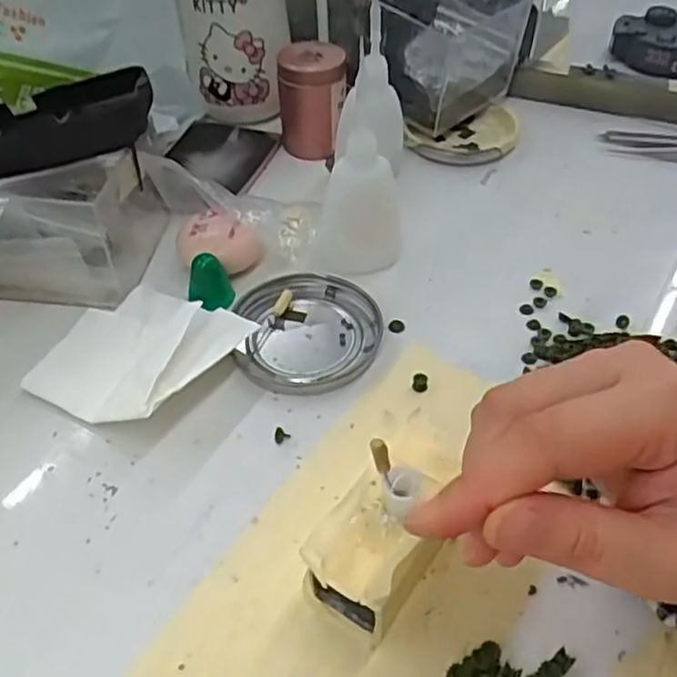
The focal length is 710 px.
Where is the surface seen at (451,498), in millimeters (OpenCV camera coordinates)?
(31, 44, 195)

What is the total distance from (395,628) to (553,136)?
36.9cm

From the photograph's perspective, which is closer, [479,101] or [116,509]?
[116,509]

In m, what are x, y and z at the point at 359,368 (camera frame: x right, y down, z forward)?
(0.011, 0.015, 0.352)

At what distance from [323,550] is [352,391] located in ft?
0.350

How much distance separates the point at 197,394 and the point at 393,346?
0.102 m

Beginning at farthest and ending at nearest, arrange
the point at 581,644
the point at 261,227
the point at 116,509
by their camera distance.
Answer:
1. the point at 261,227
2. the point at 116,509
3. the point at 581,644

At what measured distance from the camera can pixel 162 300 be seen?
379 millimetres

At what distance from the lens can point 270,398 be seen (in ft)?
1.127

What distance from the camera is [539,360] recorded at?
35.7cm

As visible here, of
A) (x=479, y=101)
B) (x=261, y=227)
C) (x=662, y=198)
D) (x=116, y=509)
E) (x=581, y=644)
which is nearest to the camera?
(x=581, y=644)

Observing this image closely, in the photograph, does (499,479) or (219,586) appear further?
(219,586)

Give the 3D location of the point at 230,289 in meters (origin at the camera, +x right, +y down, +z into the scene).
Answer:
(-0.059, -0.027, 0.385)

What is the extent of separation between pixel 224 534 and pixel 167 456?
49 millimetres

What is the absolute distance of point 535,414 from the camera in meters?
0.200

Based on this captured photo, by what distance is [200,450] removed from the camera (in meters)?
0.325

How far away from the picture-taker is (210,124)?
0.517 meters

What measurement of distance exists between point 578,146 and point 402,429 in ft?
0.983

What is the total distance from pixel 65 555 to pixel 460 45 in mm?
412

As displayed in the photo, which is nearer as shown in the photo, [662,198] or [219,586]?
[219,586]

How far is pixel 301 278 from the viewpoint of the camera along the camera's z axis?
388mm

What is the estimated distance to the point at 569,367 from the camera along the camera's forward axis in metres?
0.219

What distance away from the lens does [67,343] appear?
0.363 meters
